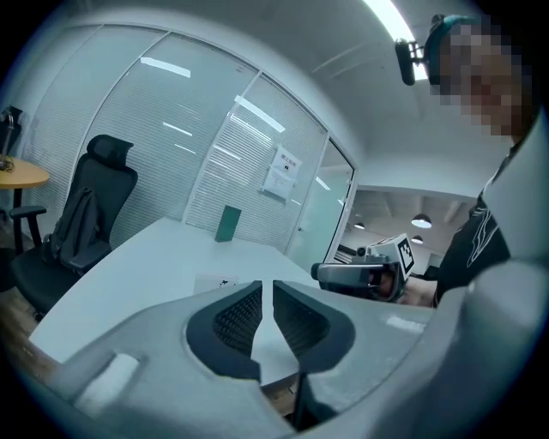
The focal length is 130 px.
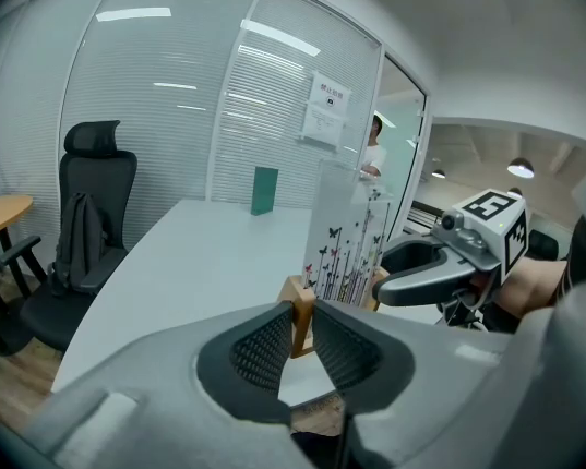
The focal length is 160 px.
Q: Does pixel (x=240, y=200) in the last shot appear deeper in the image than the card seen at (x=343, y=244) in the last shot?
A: yes
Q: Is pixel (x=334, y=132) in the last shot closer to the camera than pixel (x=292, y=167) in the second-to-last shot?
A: yes
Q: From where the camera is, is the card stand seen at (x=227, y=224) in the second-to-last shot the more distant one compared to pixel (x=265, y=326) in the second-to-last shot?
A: yes
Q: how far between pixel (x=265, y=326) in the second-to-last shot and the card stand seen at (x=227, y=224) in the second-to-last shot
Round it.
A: 0.7 m
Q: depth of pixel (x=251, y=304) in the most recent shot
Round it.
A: 0.3 m
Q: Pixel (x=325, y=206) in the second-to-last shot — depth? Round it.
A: 1.8 m
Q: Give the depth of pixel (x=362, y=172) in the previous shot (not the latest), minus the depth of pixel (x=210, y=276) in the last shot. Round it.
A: 1.7 m
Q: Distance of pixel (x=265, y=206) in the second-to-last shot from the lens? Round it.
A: 1.2 m
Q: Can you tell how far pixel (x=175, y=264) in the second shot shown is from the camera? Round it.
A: 0.4 m
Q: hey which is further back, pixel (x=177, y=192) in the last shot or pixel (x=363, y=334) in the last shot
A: pixel (x=177, y=192) in the last shot
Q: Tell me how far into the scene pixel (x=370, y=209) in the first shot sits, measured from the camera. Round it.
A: 4.3 m
